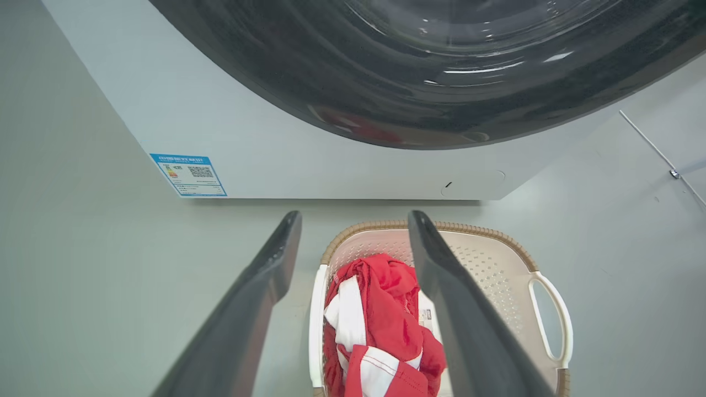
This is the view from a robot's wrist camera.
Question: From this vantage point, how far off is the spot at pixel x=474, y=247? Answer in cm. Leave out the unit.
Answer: 37.8

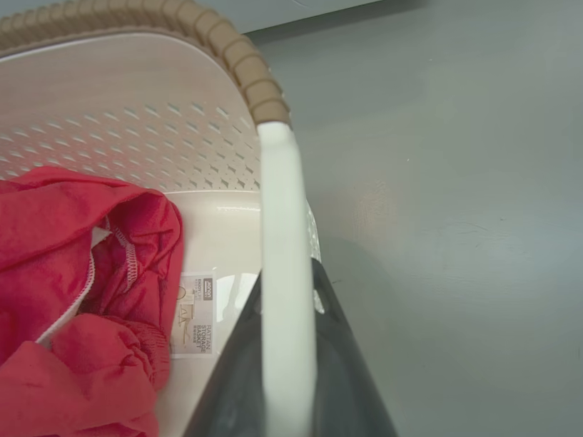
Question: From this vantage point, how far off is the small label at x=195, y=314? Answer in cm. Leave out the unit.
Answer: 21.9

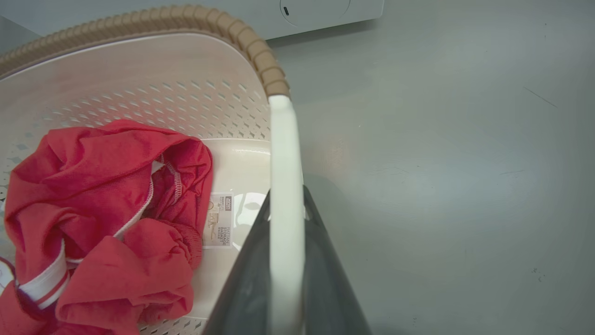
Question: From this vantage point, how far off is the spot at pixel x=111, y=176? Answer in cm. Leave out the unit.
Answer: 17.3

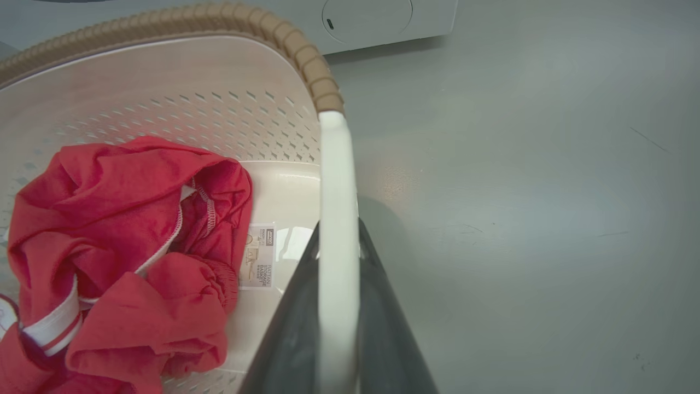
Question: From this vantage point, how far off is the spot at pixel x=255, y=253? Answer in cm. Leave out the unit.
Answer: 21.9

